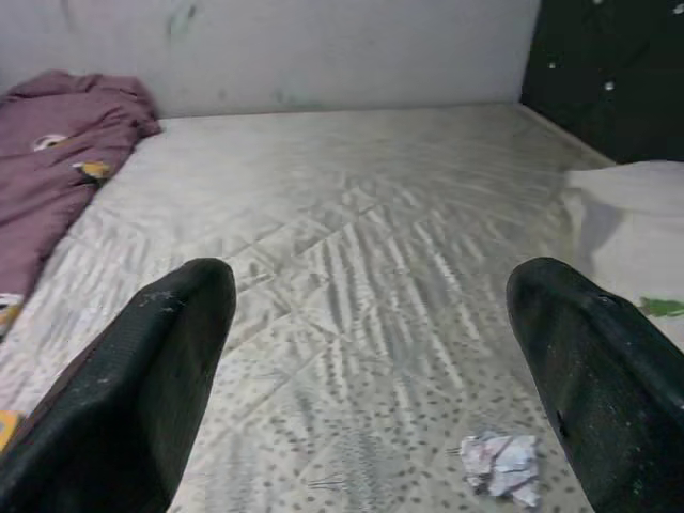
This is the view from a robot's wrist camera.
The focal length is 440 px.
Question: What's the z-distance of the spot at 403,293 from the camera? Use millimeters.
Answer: The spot at 403,293 sits 708 millimeters from the camera.

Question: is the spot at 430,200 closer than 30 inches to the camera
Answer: no

